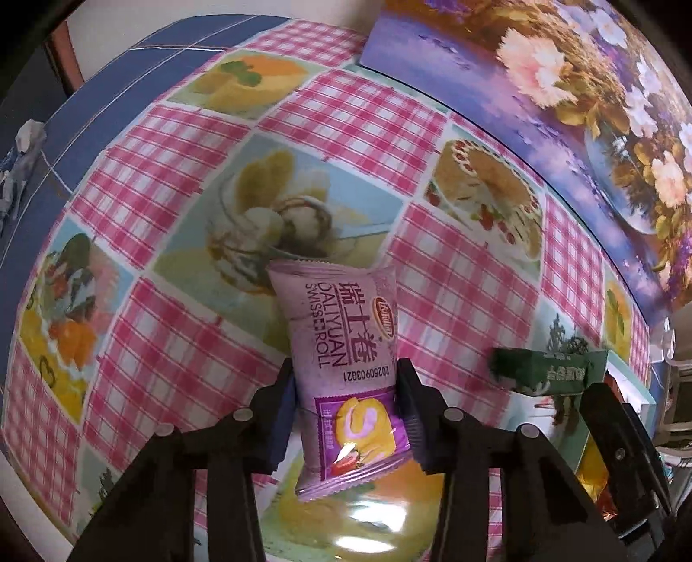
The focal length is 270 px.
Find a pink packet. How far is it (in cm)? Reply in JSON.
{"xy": [342, 342], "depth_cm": 9.8}
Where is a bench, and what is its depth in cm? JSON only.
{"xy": [173, 172], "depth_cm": 13.9}
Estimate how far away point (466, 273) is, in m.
0.158
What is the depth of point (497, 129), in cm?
19.2
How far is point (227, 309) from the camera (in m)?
0.129
